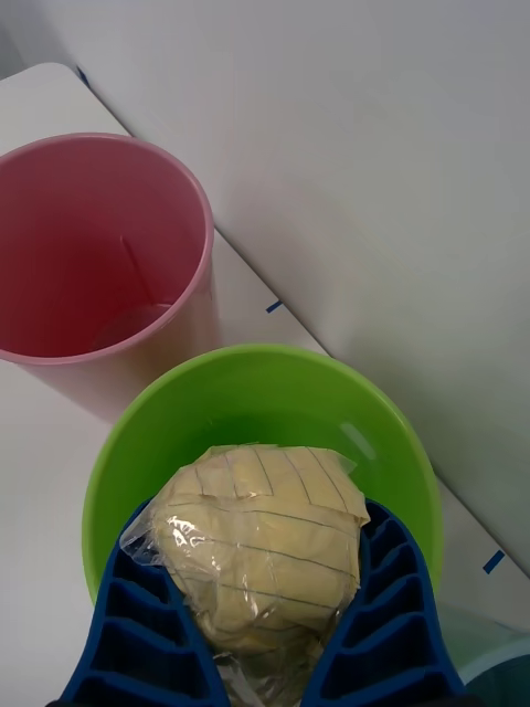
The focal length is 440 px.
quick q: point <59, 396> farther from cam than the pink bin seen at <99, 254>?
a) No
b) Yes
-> b) Yes
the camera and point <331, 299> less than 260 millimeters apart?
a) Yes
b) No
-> b) No
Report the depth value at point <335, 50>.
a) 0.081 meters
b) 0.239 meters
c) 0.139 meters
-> b) 0.239 meters
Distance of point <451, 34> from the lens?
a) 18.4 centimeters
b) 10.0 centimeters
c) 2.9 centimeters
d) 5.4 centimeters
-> a) 18.4 centimeters
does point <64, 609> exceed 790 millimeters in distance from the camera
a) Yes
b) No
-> b) No
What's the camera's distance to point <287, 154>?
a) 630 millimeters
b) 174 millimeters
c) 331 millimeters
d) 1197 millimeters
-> c) 331 millimeters
